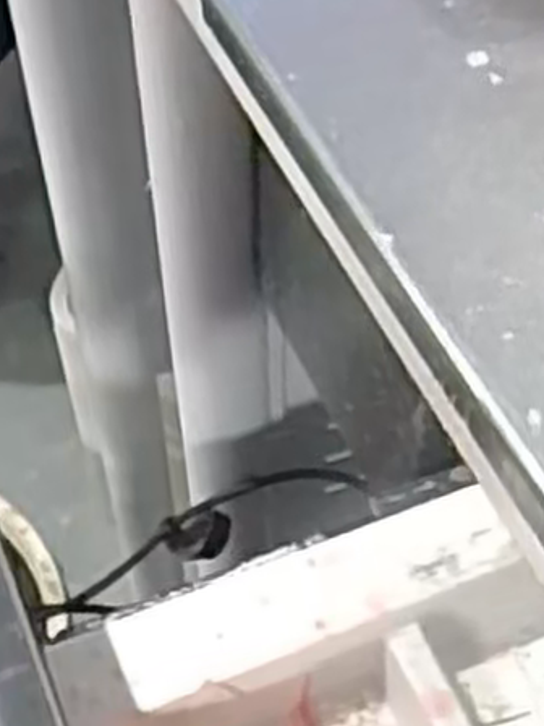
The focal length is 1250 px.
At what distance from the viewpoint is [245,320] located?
530 millimetres

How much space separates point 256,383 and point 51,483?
2.321 feet

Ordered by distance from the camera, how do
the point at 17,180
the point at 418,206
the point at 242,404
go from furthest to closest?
the point at 17,180 → the point at 242,404 → the point at 418,206

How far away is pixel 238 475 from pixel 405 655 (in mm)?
287

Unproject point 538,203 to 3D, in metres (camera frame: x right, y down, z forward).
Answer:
(0.054, -0.032, 0.251)

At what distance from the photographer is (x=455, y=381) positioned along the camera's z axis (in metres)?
0.230

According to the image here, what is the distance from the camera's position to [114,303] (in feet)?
2.644

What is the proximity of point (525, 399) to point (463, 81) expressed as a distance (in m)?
0.086

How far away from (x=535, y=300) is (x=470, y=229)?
21 millimetres

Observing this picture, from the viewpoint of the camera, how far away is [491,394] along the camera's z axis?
22.3 cm

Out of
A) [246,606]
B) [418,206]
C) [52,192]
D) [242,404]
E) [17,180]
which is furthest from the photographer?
[17,180]

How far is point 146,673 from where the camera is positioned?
0.336 metres

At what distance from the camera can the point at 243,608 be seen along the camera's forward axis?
0.345 metres

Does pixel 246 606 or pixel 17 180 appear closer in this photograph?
pixel 246 606

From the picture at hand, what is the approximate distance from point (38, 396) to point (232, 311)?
30.03 inches

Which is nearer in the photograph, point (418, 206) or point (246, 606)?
point (418, 206)

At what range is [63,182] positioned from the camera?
0.756 m

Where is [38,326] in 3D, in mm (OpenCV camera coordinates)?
(-247, -37, 1361)

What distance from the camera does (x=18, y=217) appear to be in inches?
59.66

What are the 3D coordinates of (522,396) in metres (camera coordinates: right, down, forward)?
(0.045, 0.006, 0.222)

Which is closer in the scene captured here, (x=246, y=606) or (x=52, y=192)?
(x=246, y=606)

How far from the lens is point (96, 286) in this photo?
2.650 ft
